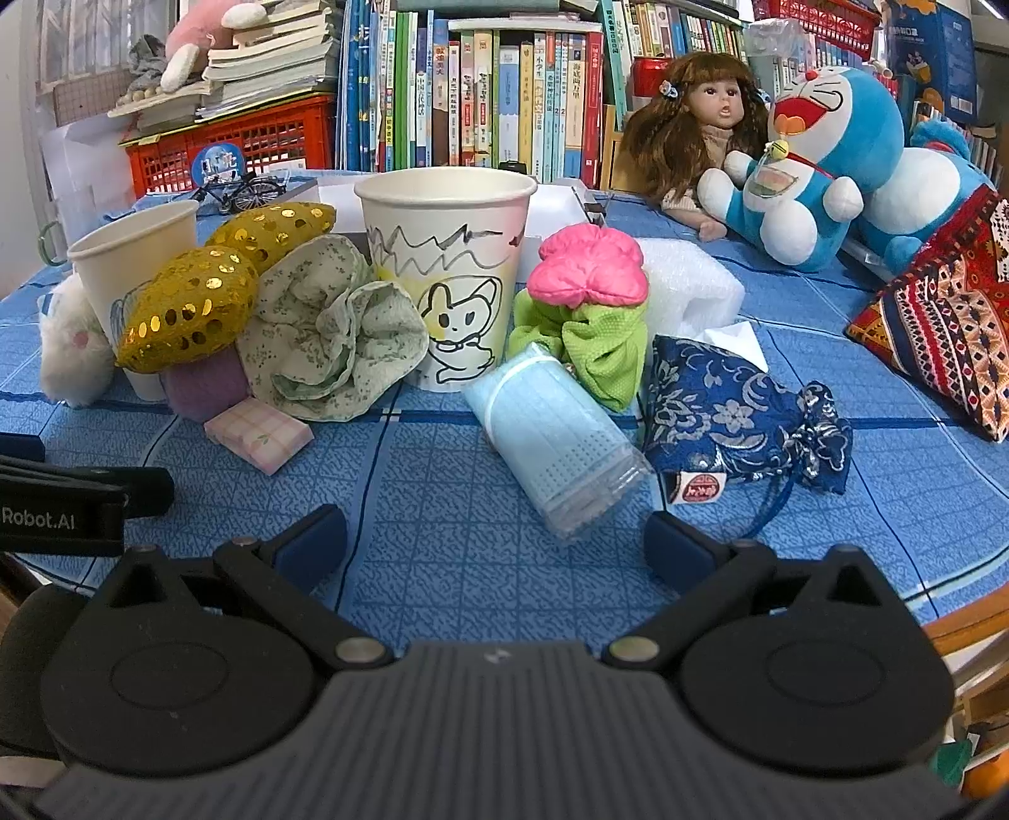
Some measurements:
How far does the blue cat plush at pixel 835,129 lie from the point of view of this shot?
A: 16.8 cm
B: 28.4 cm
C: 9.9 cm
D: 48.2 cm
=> B: 28.4 cm
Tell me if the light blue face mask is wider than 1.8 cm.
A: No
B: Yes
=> B: Yes
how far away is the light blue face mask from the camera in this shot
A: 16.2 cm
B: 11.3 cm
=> A: 16.2 cm
